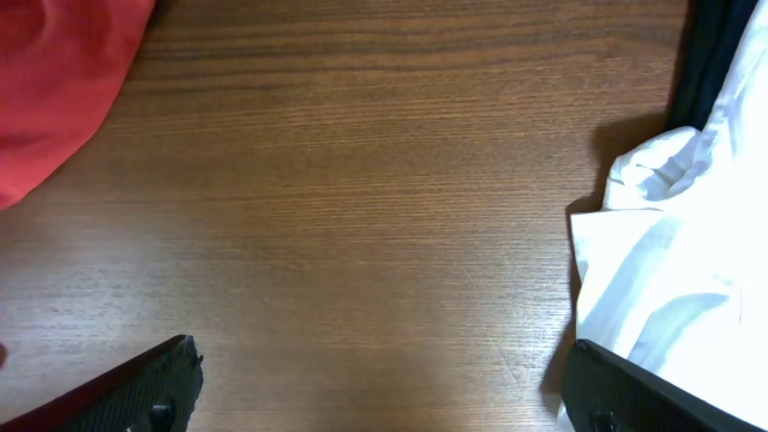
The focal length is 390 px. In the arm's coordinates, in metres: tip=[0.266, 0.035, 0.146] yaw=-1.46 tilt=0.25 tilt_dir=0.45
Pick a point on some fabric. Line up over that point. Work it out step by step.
Fabric: at (70, 40)
Spot straight below the gripper: (402, 221)
Gap right in the picture ≈ -0.198 m
Gap up in the picture ≈ 0.109 m
Picture right, in the arm's axes = (cos(yaw), sin(yaw)) = (cos(-1.46), sin(-1.46)) = (0.111, -0.994)
Picture up, in the arm's axes = (-sin(yaw), cos(yaw)) = (0.994, 0.111)
Move = gap right · picture right + gap up · picture up = -0.198 · (0.111, -0.994) + 0.109 · (0.994, 0.111) = (0.086, 0.209) m
Target = tip + move = (0.266, 0.035) + (0.086, 0.209) = (0.352, 0.244) m
Length of the move = √(0.086² + 0.209²) = 0.226 m
Lined up to begin with (within 0.02 m)? 0.226 ≥ 0.02, so no
